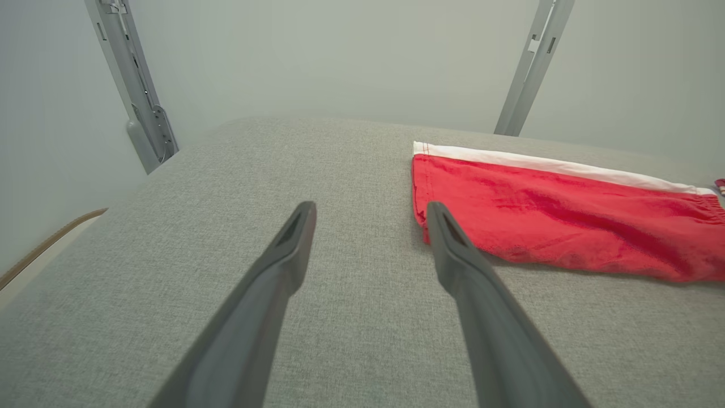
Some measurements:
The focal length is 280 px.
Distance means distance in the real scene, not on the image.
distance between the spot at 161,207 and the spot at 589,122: 97.2 cm
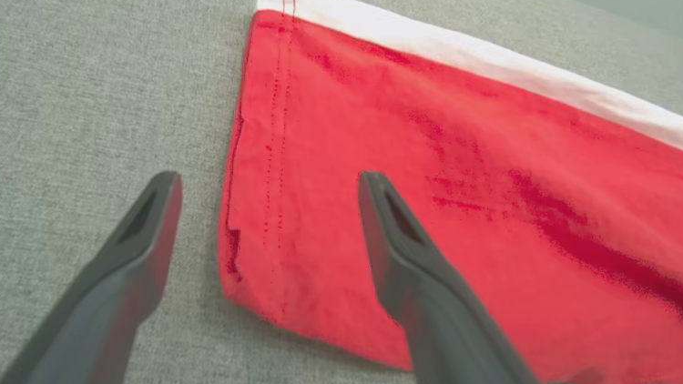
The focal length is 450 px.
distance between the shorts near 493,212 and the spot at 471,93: 6.0 cm
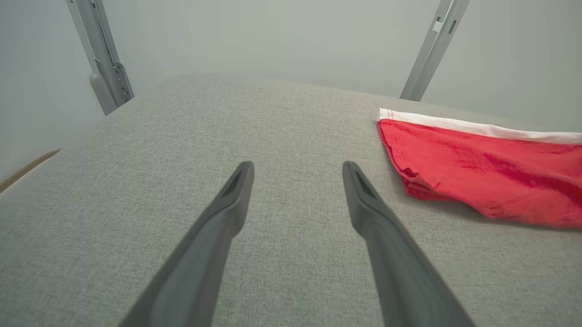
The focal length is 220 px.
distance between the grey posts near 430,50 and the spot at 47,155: 105.4 cm
